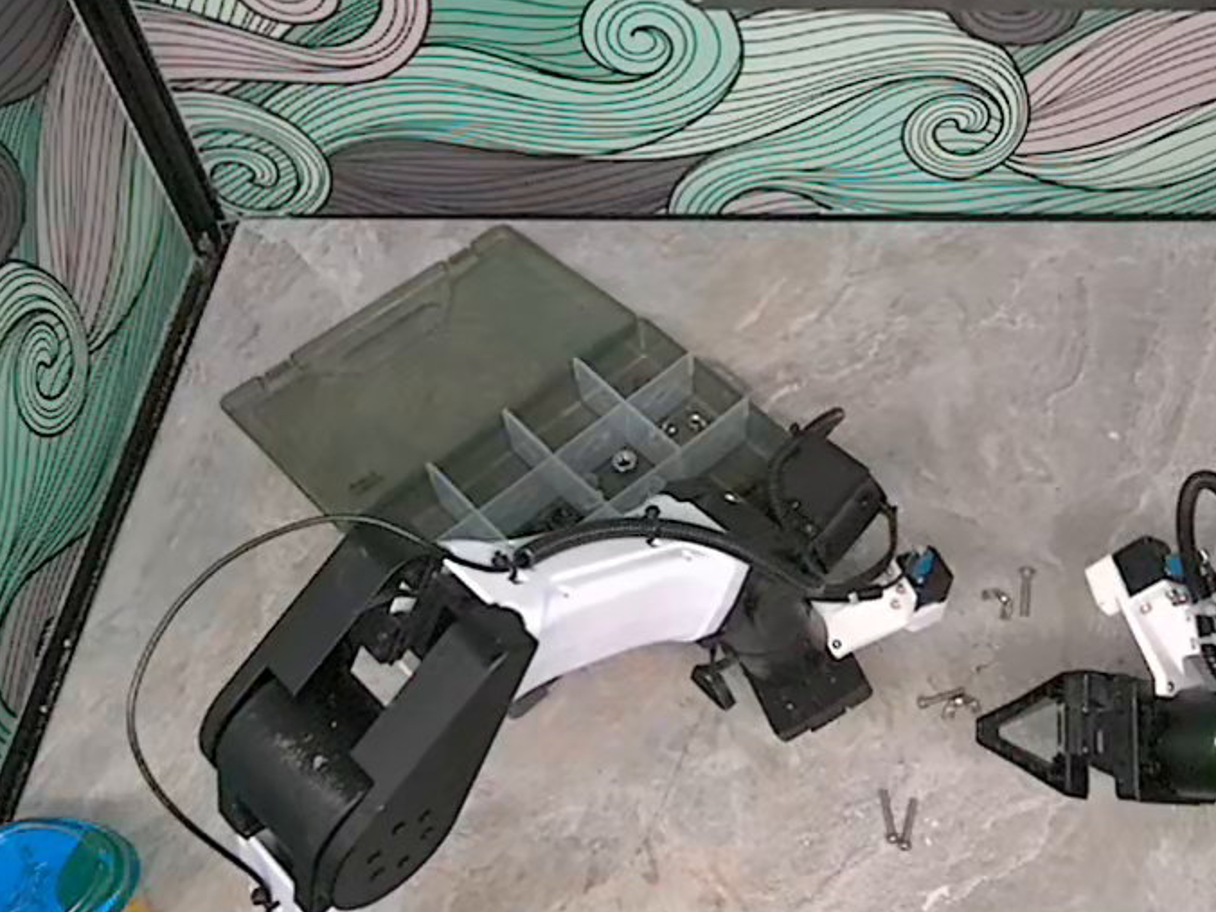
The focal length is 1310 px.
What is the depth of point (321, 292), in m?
1.187
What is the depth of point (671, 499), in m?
0.682
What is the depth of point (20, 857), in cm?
76.5
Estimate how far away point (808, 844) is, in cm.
87.0
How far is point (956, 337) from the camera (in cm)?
115.3
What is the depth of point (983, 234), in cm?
123.6
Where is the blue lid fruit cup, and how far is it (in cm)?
(47, 905), 74.2 cm
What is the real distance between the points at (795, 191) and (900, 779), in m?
0.579
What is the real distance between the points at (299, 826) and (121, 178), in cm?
81.3
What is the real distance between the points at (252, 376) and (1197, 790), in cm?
80.6
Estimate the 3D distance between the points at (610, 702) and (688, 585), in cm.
33.5
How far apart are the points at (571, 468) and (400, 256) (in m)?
0.343
